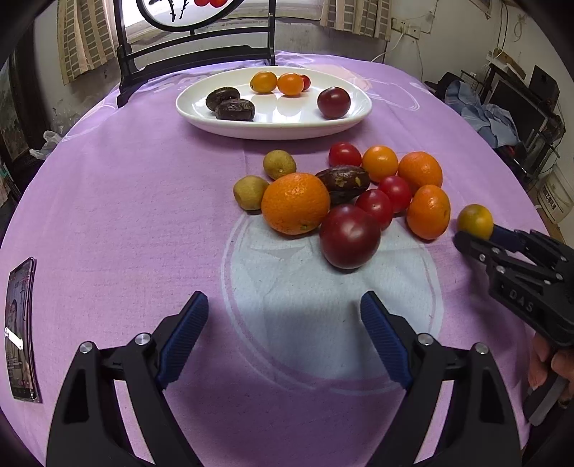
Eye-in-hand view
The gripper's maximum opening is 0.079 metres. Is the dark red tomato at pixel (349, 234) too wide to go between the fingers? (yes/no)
no
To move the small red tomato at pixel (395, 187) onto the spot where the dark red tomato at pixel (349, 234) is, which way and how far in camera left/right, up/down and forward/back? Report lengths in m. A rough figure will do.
left 0.05, down 0.04, back 0.03
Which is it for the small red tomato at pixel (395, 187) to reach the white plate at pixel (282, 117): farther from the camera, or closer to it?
farther
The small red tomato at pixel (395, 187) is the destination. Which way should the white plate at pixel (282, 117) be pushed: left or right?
right
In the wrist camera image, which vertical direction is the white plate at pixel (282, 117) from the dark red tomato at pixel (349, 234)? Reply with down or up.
up
